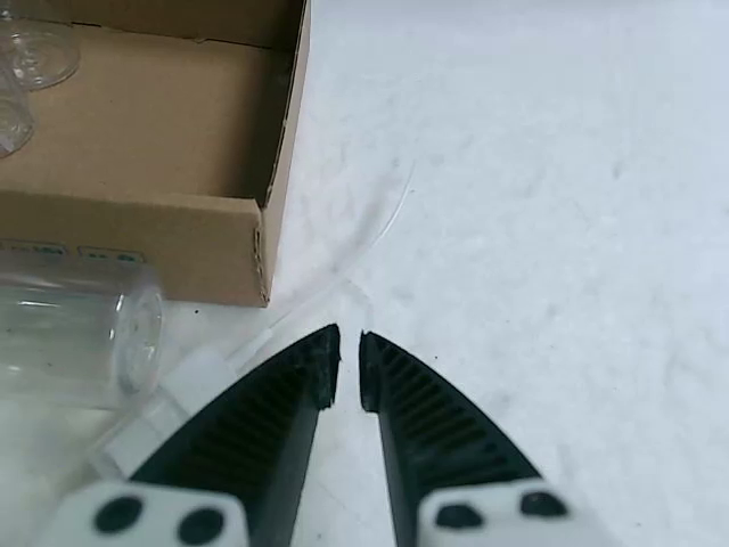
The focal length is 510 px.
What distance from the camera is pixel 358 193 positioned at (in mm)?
218

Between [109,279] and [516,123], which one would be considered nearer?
[109,279]

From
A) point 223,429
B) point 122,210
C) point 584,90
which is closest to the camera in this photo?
point 223,429

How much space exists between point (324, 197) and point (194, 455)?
0.463 ft

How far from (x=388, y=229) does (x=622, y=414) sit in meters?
0.109

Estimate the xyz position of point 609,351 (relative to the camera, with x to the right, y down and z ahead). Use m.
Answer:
(0.087, 0.029, 0.192)

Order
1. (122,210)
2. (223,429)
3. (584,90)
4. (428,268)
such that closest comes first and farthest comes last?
1. (223,429)
2. (122,210)
3. (428,268)
4. (584,90)

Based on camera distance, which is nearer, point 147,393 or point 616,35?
point 147,393

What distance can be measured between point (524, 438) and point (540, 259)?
0.075 meters

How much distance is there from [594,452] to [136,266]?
0.155 m

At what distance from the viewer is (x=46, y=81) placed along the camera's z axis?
8.81 inches

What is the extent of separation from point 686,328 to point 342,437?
141 millimetres

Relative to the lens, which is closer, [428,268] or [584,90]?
[428,268]

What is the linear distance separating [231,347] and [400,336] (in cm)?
5.8

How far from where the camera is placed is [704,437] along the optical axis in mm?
178

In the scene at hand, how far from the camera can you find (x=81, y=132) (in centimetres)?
21.4

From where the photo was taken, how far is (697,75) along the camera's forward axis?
301mm

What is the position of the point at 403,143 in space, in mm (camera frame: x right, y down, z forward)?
(13, -61, 238)

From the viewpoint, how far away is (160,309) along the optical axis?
16.9 centimetres

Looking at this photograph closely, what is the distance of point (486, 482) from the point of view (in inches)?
3.20

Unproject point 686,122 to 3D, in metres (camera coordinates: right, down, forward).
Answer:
(0.166, -0.081, 0.274)

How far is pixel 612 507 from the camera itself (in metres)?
0.161

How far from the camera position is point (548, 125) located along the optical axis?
0.257 meters
